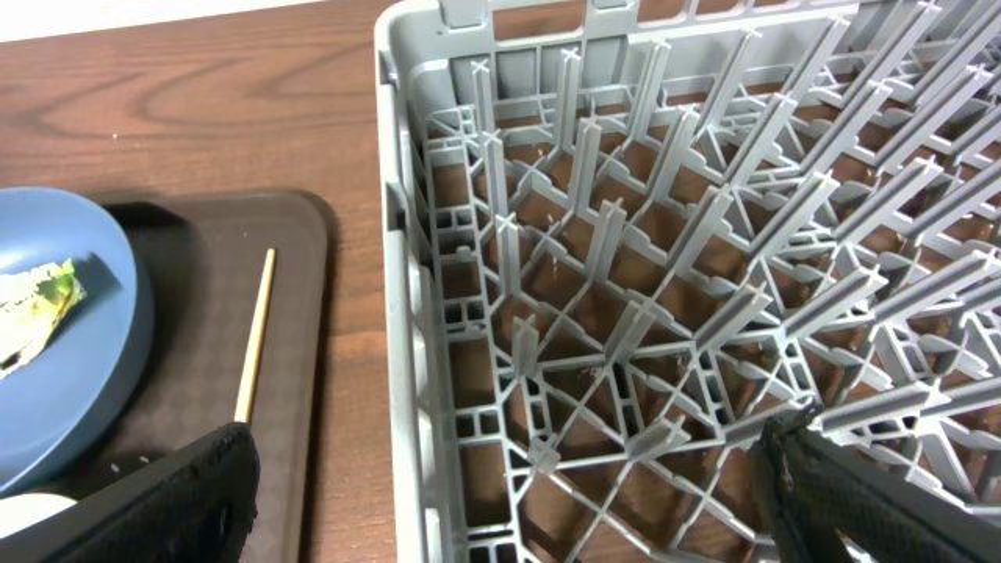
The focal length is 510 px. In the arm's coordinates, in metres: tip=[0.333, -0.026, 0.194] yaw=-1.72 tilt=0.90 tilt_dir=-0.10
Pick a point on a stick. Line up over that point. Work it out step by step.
Stick: at (252, 360)
Where the gripper would land: (518, 512)
Gap right in the image ~ -0.164 m
Gap up in the image ~ 0.085 m
Image right, in the arm's axes = (cos(yaw), sin(yaw)) = (cos(-1.72), sin(-1.72)) = (-0.149, -0.989)
Image up, in the arm's axes = (-sin(yaw), cos(yaw)) = (0.989, -0.149)
Move = gap right * image right + gap up * image up = -0.164 * (-0.149, -0.989) + 0.085 * (0.989, -0.149) = (0.109, 0.150) m
Target = tip + move = (0.333, -0.026) + (0.109, 0.150) = (0.442, 0.124) m
Distance to move = sqrt(0.109**2 + 0.150**2) = 0.185 m
Lined up before moving (within 0.02 m)? 0.185 >= 0.02, so no
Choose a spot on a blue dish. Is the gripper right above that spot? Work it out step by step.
Blue dish: at (64, 396)
Where the gripper would land: (518, 512)
Gap right in the image ~ -0.276 m
Gap up in the image ~ 0.062 m
Image right, in the arm's axes = (cos(yaw), sin(yaw)) = (cos(-1.72), sin(-1.72)) = (-0.149, -0.989)
Image up, in the arm's axes = (-sin(yaw), cos(yaw)) = (0.989, -0.149)
Move = gap right * image right + gap up * image up = -0.276 * (-0.149, -0.989) + 0.062 * (0.989, -0.149) = (0.102, 0.264) m
Target = tip + move = (0.333, -0.026) + (0.102, 0.264) = (0.435, 0.238) m
Distance to move = sqrt(0.102**2 + 0.264**2) = 0.283 m
Lined up (within 0.02 m)? 0.283 >= 0.02, so no
